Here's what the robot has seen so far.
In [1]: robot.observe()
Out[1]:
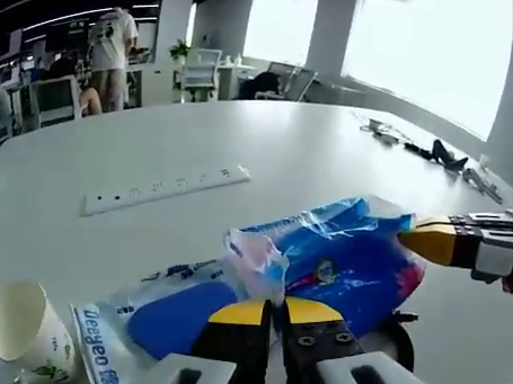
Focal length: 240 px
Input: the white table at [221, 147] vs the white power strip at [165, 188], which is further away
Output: the white table
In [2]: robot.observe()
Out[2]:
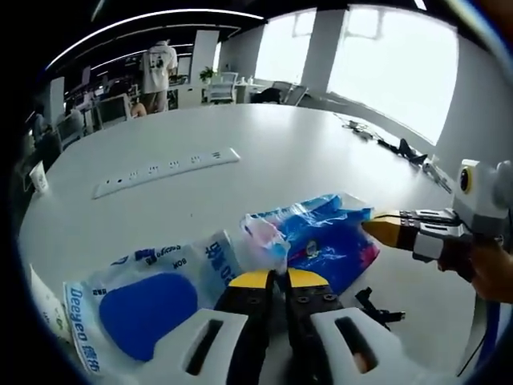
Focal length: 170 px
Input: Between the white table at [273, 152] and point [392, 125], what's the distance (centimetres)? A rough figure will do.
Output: 195 cm
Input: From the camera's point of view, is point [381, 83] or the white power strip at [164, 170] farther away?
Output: point [381, 83]
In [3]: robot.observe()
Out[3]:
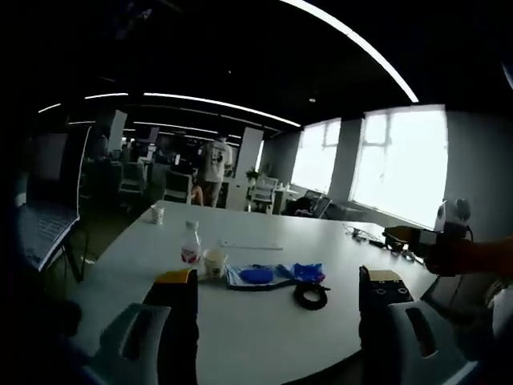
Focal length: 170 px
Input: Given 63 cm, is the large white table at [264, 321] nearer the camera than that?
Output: yep
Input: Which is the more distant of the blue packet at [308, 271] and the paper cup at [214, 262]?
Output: the blue packet
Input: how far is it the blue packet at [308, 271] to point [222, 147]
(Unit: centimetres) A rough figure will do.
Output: 254 cm
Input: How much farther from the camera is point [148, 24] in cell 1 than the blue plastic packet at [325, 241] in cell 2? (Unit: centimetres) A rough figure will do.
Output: 383 cm
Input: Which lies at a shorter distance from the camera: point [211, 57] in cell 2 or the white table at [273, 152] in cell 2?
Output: the white table at [273, 152] in cell 2
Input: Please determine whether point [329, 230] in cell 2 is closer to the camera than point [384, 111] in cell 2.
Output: yep
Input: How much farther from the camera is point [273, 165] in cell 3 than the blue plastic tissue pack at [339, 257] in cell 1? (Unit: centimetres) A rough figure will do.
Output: 578 cm
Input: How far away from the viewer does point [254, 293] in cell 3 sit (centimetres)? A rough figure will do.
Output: 43 cm
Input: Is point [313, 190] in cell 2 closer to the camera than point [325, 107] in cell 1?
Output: yep
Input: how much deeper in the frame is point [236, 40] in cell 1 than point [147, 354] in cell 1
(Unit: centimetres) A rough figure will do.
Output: 367 cm
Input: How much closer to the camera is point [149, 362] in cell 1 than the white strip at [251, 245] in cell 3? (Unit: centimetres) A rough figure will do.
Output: 59 cm
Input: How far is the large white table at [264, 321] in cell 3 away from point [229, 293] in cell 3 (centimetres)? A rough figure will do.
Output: 13 cm
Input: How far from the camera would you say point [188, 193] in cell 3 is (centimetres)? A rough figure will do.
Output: 218 cm
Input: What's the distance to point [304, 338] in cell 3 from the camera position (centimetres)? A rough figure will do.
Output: 28 cm
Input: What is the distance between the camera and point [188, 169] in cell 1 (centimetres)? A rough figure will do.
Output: 43 cm
